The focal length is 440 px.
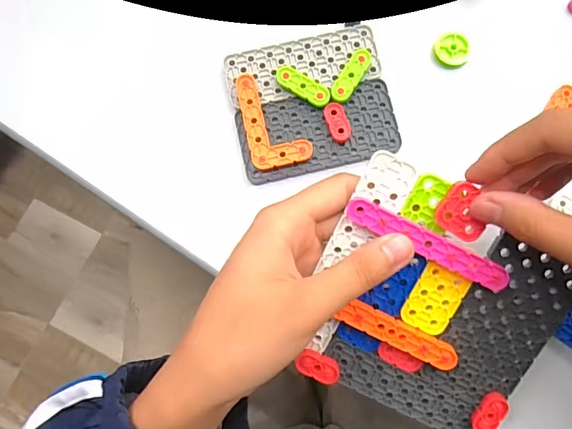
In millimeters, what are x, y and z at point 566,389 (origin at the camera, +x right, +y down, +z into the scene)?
(164, 103, 249)

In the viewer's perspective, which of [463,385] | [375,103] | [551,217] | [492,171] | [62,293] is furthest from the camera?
[62,293]

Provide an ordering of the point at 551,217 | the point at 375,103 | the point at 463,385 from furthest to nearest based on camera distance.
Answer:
the point at 375,103
the point at 463,385
the point at 551,217

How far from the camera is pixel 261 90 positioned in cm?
28.7

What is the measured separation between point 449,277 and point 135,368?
170 mm

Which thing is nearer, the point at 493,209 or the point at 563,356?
the point at 493,209

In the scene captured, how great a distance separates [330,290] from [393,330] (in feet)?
0.18

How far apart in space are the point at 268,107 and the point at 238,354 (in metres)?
0.16

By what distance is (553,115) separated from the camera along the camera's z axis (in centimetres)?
17.2

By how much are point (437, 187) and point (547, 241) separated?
0.184 feet

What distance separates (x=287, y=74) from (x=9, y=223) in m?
0.86

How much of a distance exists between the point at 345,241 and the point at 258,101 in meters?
0.11

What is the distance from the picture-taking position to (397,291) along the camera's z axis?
0.750 ft

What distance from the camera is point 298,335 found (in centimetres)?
19.3

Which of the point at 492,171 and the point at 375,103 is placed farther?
the point at 375,103

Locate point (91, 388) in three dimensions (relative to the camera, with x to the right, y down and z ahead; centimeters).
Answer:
(-10.4, 9.3, 24.5)

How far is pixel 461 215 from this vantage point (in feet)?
0.69

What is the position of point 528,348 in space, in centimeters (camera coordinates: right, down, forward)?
(12.9, 7.1, 22.6)

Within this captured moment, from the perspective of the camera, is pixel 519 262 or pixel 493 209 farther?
pixel 519 262

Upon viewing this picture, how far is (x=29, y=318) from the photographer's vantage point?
90.4 centimetres

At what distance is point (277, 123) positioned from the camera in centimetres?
28.3

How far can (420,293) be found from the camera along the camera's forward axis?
0.745 ft

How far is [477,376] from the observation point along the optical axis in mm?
234
